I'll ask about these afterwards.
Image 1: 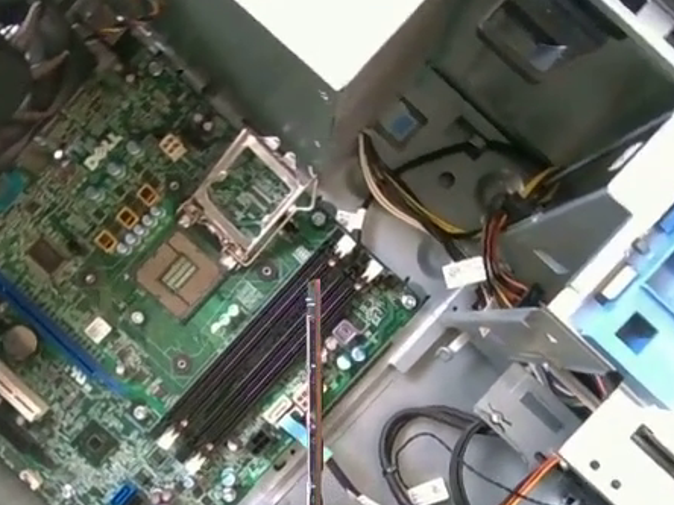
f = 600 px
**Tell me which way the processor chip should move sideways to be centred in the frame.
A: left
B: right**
B

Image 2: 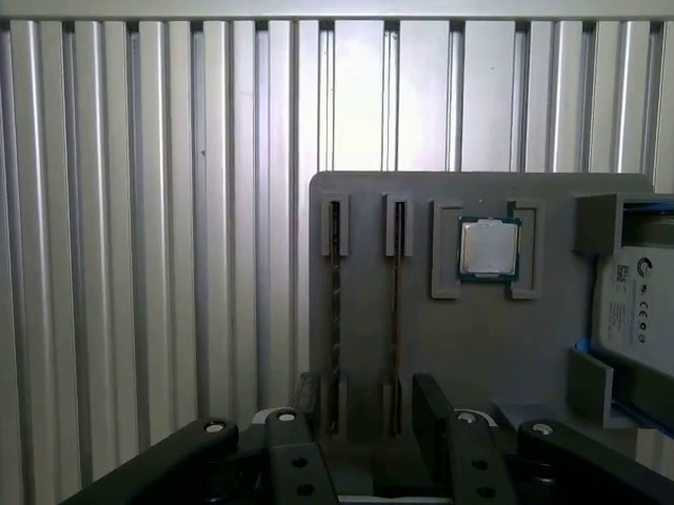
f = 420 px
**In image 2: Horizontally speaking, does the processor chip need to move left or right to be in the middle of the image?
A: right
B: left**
B

